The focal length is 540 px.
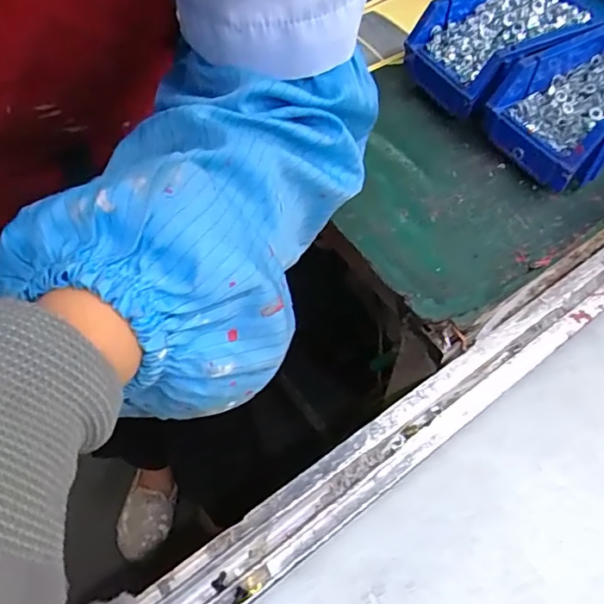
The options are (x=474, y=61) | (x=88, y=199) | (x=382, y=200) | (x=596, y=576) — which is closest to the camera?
(x=88, y=199)

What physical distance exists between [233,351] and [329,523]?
17.8cm

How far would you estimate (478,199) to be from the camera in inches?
17.70

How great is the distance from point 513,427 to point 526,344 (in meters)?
0.073

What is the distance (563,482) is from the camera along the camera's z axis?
13.28 inches

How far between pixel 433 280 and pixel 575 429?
141mm

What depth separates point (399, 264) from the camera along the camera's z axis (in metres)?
0.401

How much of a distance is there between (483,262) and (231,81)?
0.245m

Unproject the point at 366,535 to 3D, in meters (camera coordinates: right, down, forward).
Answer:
(0.039, 0.138, 0.320)

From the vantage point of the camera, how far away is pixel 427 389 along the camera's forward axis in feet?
1.230

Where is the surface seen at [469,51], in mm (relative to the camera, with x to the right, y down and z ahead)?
(156, -234, 494)

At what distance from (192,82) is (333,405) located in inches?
23.68

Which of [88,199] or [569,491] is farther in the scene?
[569,491]

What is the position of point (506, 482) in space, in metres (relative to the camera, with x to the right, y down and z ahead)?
(0.130, 0.114, 0.339)

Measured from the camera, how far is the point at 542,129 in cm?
45.2

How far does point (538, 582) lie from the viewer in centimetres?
30.9

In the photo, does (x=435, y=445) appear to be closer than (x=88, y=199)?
No

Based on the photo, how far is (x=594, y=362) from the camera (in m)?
0.389

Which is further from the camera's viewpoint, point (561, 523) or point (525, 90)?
point (525, 90)

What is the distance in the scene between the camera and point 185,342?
0.192m

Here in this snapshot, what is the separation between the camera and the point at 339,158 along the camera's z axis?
248 mm

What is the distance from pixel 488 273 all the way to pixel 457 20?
0.904 feet

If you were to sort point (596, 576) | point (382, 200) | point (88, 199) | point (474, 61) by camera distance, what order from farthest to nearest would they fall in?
point (474, 61)
point (382, 200)
point (596, 576)
point (88, 199)
